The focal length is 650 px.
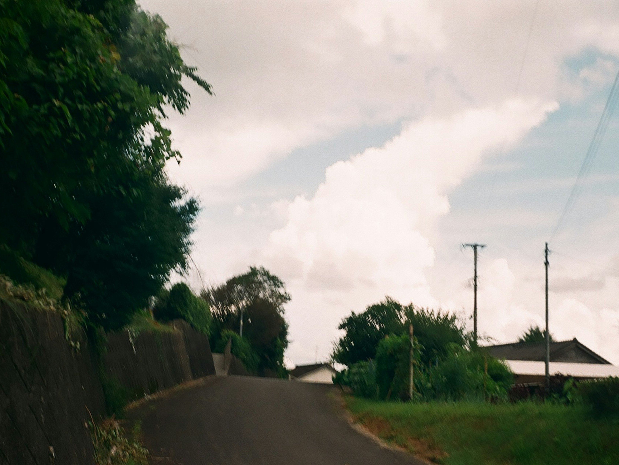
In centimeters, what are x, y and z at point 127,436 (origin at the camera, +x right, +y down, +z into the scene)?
(-401, 450, 1429)

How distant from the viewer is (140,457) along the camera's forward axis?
40.3 ft

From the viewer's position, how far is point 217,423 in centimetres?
1740

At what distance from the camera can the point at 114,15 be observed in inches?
485

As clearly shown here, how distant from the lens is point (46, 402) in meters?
8.77

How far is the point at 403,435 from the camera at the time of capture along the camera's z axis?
17.0 metres

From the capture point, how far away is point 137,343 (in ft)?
80.0

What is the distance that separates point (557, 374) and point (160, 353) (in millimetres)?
18445

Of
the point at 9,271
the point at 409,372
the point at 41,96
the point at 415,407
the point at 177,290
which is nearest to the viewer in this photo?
the point at 41,96

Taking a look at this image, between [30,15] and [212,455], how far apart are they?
28.8ft

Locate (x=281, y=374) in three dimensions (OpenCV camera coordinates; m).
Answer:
(-3.05, 15.61, 71.35)

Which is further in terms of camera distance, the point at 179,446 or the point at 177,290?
the point at 177,290

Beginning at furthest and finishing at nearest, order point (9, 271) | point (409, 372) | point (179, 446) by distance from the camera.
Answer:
1. point (409, 372)
2. point (179, 446)
3. point (9, 271)

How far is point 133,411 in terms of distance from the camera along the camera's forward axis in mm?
19321

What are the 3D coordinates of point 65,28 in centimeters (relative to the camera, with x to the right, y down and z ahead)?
(-359, -300, 955)

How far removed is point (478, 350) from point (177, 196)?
13.7 meters

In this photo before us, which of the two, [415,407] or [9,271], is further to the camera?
[415,407]

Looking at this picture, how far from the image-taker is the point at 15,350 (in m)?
7.83

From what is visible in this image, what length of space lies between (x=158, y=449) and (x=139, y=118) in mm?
6808

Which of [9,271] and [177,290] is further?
[177,290]

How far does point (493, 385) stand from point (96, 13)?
64.2ft

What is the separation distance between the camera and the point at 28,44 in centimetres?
930

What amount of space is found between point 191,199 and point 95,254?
22.4ft
